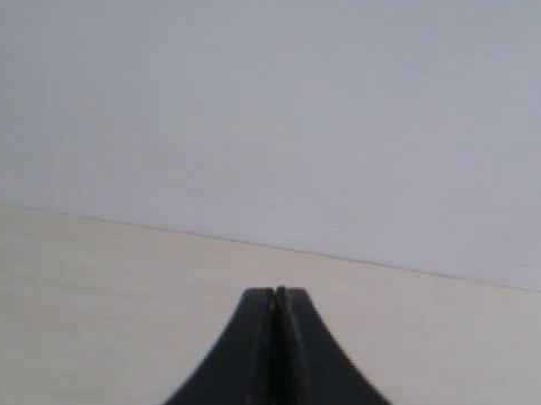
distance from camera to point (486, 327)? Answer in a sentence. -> The scene depth at point (486, 327) is 0.677 m.
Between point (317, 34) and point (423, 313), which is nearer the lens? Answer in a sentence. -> In the comparison between point (423, 313) and point (317, 34), the closer to the camera is point (317, 34).
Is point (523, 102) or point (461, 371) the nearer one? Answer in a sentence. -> Depth-wise, of point (523, 102) and point (461, 371), the nearer is point (523, 102).
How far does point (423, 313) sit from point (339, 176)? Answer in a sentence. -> As the crow flies, point (339, 176) to point (423, 313) is 0.205 m.
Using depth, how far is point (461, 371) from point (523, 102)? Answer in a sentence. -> The distance of point (461, 371) from point (523, 102) is about 0.296 m.
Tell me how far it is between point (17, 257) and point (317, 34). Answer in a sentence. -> The direct distance between point (17, 257) and point (317, 34) works out to 0.377 m.
